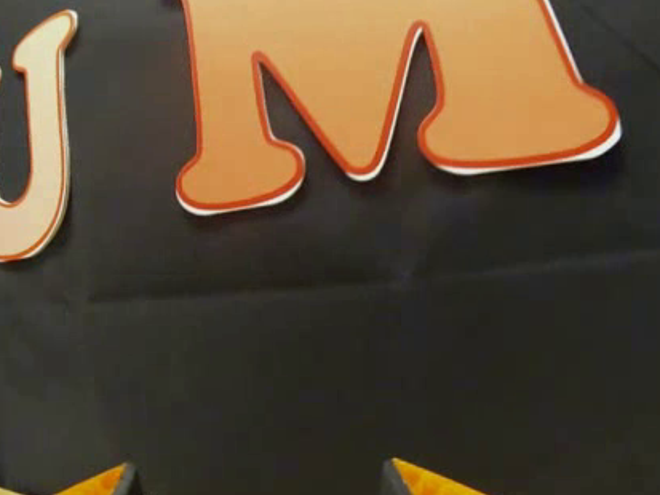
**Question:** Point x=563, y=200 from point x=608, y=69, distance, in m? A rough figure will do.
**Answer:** 0.12 m

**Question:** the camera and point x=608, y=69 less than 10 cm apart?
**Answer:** no

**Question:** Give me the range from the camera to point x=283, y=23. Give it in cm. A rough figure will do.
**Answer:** 39 cm

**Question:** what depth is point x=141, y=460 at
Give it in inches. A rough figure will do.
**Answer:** 19 in

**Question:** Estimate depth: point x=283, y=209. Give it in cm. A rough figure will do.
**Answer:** 41 cm

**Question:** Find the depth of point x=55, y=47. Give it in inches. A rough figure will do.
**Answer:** 19 in

